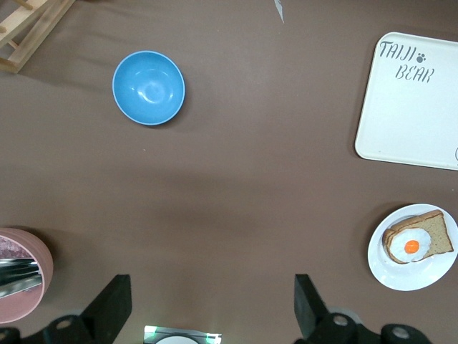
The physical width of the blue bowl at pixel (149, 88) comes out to 13.6 centimeters.
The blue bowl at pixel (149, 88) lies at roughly 55.2 centimeters from the camera.
